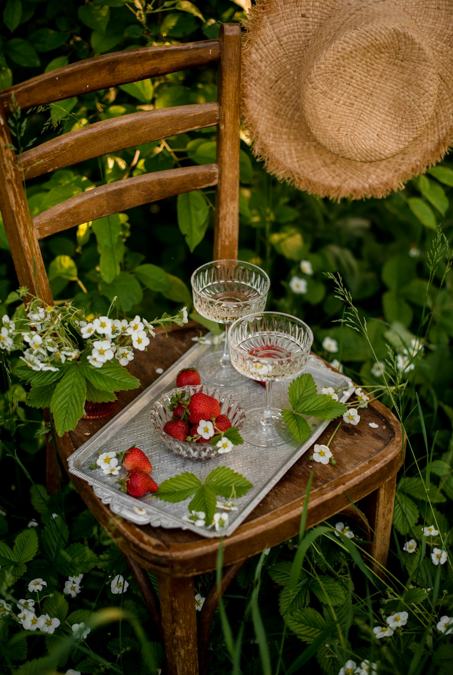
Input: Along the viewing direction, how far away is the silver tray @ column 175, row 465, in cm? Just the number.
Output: 102.7
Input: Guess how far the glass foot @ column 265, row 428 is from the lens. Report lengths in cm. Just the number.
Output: 107.9
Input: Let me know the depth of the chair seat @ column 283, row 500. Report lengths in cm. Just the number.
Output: 99.6
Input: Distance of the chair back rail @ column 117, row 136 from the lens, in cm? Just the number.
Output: 107.9
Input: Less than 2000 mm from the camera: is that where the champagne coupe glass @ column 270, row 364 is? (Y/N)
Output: Y.
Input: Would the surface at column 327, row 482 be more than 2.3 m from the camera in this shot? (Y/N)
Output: N.
